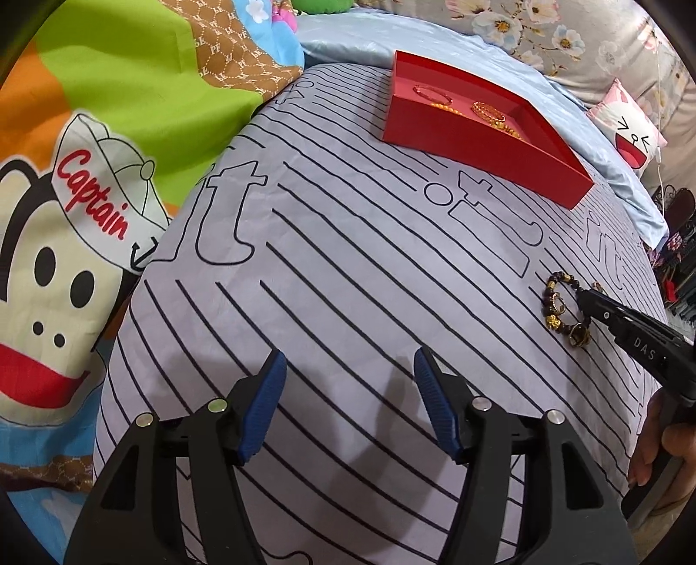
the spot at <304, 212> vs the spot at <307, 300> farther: the spot at <304, 212>
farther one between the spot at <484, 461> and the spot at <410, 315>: the spot at <410, 315>
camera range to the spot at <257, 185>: 17.4 cm
